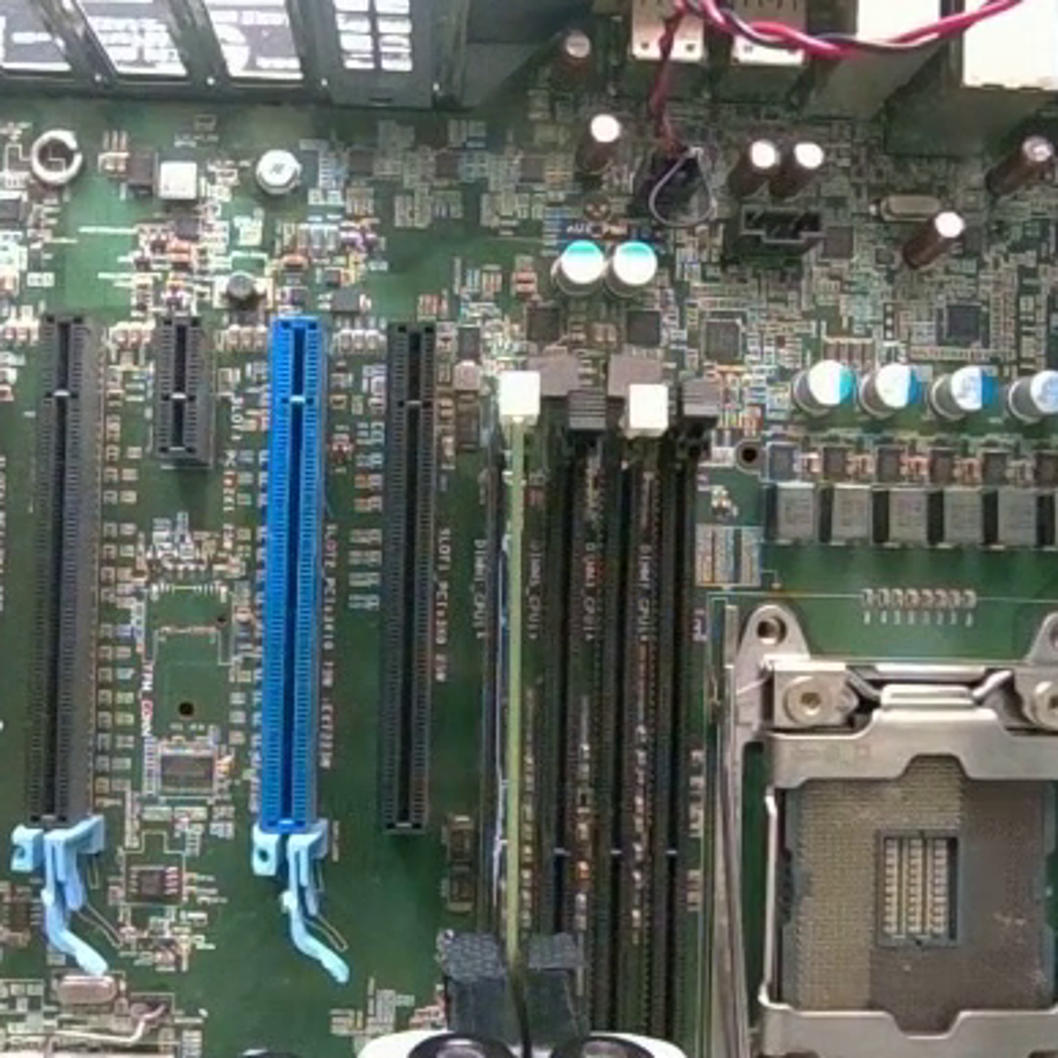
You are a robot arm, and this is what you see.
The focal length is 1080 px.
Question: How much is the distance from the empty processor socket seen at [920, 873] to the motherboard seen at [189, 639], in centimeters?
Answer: 14.3 cm.

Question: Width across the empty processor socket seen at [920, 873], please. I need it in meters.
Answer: 0.049 m.

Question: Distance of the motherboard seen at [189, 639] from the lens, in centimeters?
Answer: 19.8 cm.

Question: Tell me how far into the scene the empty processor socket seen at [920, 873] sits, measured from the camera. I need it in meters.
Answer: 0.199 m.

